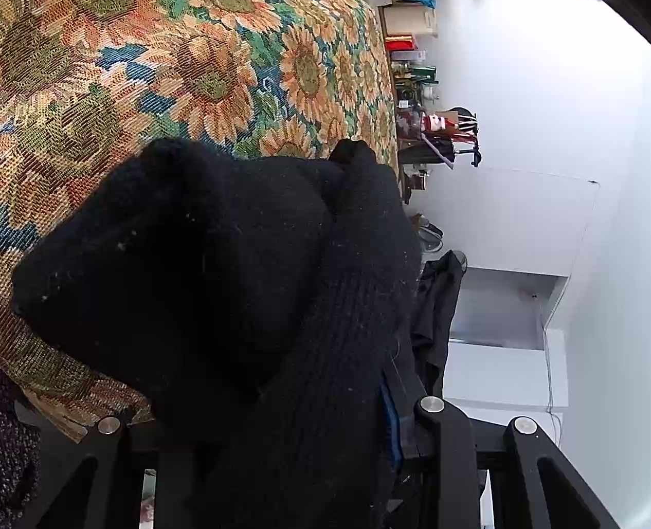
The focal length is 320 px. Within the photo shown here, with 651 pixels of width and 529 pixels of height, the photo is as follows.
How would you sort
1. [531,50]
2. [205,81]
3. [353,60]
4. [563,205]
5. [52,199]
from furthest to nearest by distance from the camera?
[563,205] → [531,50] → [353,60] → [205,81] → [52,199]

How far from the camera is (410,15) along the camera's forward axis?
157.1 cm

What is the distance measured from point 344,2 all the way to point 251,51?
1.091ft

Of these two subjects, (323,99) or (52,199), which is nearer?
(52,199)

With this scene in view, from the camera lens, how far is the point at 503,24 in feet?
5.036

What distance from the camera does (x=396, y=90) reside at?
1.956 metres

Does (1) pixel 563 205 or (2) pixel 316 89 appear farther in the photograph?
(1) pixel 563 205

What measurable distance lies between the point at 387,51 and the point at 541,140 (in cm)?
144.6

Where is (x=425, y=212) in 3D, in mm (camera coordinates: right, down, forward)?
(974, -509, 2979)

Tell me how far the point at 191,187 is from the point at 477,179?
114.19 inches

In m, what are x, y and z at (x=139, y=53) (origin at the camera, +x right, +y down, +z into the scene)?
(-0.123, -0.140, 0.149)

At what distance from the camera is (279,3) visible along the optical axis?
273 mm

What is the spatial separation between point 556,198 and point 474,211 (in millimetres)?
836

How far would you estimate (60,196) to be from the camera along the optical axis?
11.8cm

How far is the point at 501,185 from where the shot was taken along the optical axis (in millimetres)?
2467

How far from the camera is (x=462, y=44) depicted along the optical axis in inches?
70.22

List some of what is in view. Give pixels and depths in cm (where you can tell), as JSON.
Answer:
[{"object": "sunflower bedspread", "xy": [126, 39], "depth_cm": 14.4}, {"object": "bunched black knit garment", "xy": [229, 280]}]

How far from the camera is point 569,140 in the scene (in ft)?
6.217
